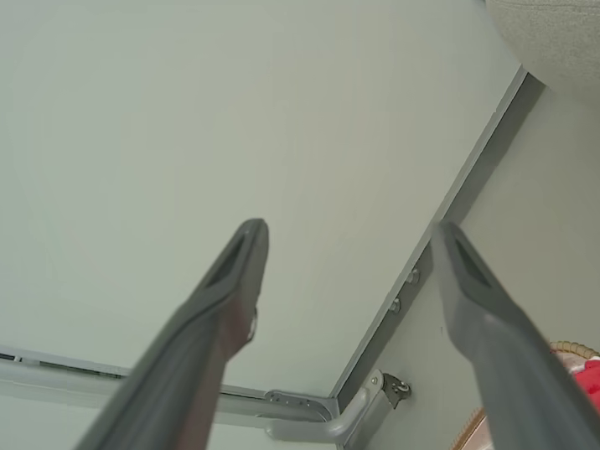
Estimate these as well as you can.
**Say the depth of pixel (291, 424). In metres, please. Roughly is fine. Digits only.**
0.90

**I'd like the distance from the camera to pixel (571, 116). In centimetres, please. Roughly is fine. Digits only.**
62

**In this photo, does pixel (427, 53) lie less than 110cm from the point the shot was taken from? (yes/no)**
Yes.

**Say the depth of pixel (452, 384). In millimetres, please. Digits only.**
739

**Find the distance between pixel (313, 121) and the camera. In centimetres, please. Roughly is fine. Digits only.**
69

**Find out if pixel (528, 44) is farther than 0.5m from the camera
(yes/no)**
No.

